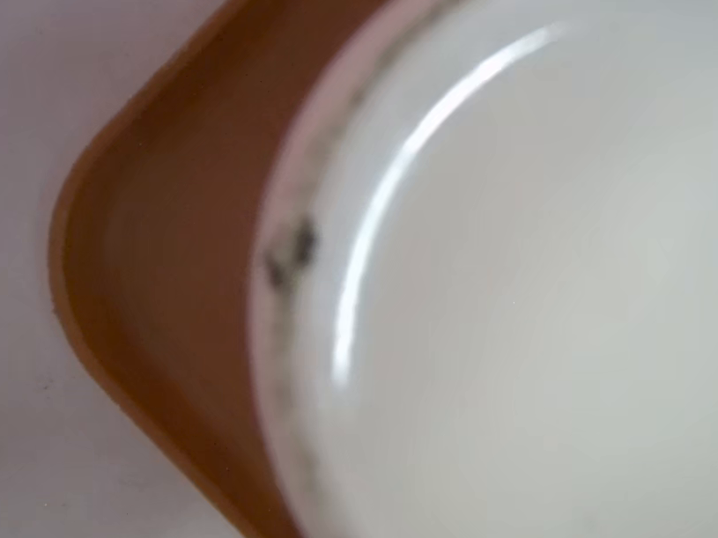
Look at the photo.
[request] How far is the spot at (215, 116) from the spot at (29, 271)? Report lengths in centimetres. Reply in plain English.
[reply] Straight line: 5.6 centimeters.
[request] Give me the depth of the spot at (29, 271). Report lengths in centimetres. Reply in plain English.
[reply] Estimated at 16.0 centimeters.
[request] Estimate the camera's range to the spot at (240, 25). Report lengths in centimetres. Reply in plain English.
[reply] 14.3 centimeters, roughly.
